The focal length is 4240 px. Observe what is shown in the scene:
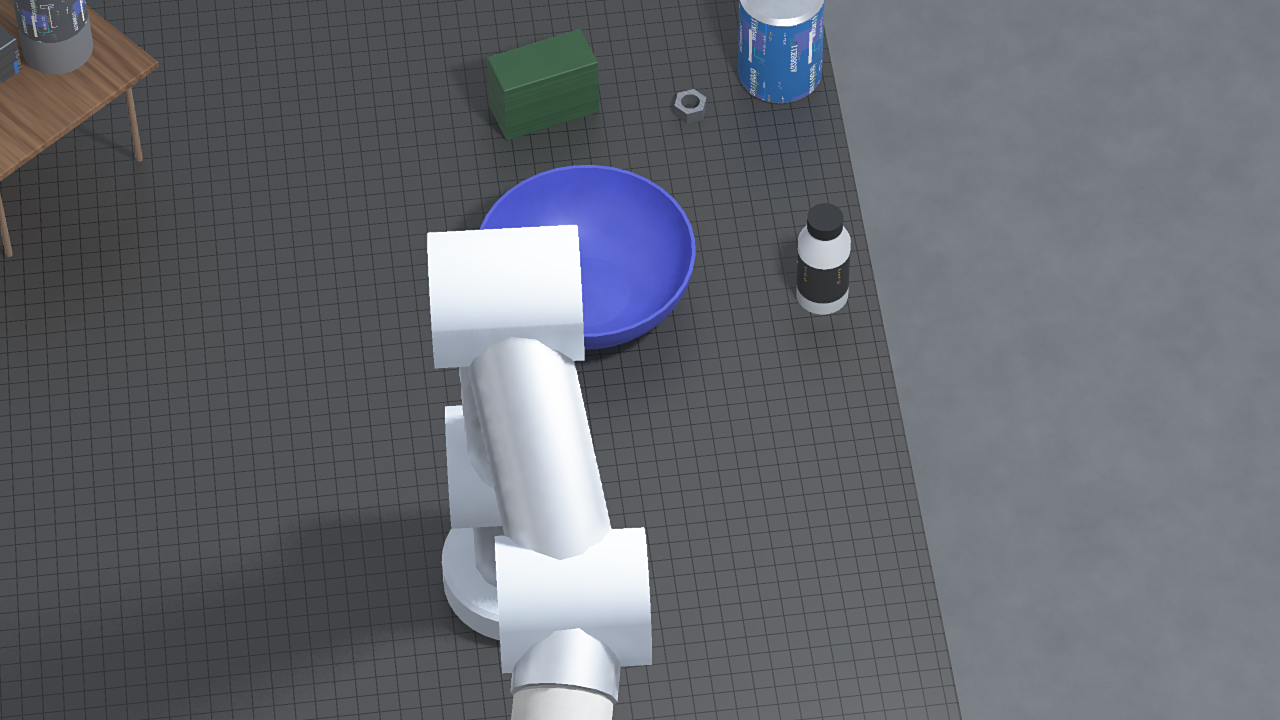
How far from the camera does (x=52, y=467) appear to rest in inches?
137.81

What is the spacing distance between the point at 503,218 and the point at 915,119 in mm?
1030

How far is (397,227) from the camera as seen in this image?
3651mm

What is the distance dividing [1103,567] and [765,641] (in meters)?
0.87

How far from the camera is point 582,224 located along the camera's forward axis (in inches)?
142.97

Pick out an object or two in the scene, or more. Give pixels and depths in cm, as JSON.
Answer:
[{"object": "box", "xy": [543, 84], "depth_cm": 366.8}, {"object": "bowl", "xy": [614, 244], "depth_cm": 362.7}]

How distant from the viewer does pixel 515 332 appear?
2925mm

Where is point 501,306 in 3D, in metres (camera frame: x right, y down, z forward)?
(-0.095, -0.037, 2.918)

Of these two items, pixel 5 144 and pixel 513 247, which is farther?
pixel 5 144

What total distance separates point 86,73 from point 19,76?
5.7cm

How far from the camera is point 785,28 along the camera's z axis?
364.7 cm

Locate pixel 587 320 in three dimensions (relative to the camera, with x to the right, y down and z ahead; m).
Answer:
(-0.044, -0.033, 3.583)

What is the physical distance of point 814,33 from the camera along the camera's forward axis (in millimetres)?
3672

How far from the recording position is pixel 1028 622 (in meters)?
4.14

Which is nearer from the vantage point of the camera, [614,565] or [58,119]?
[614,565]

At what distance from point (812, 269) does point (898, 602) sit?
0.31 m

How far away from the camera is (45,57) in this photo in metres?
3.57

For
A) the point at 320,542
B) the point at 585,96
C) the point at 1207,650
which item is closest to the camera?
the point at 320,542
